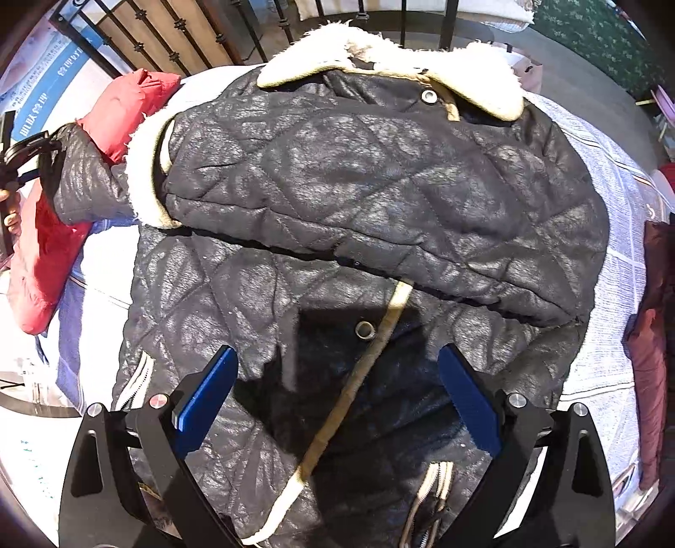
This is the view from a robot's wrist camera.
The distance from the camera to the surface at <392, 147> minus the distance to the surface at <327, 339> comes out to -4 cm.
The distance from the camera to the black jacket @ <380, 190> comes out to 15 cm.
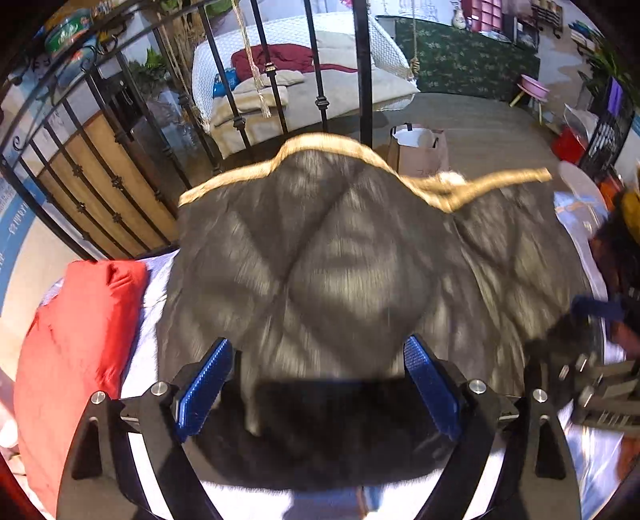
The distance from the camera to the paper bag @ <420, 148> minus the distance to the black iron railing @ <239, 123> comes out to 21 cm.
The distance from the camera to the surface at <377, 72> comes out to 110 cm.
